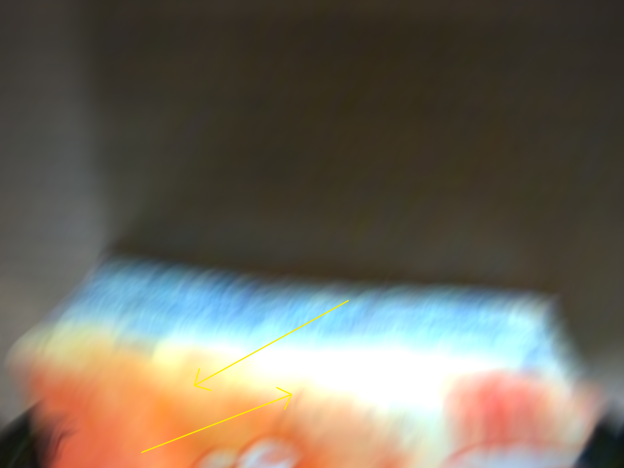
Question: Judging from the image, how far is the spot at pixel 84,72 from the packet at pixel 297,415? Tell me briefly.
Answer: Close to 59 mm.

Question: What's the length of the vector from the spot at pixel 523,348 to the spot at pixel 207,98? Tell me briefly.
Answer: Straight line: 56 mm.

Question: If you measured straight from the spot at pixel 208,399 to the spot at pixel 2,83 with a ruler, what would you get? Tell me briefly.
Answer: Estimated: 59 mm.

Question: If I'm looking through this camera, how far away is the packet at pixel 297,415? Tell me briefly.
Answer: The depth is 69 mm.

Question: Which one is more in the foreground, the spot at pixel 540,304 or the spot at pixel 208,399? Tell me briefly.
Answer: the spot at pixel 208,399

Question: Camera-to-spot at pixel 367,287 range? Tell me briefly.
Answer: About 94 mm from the camera.

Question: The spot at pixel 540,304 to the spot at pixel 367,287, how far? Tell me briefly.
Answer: Just about 27 mm.

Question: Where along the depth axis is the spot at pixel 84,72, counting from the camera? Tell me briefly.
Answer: About 85 mm.

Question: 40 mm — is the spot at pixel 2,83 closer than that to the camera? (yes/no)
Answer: No

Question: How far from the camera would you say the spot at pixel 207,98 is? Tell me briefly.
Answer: Somewhere near 85 mm.

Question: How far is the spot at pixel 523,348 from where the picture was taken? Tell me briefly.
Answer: Its depth is about 77 mm.

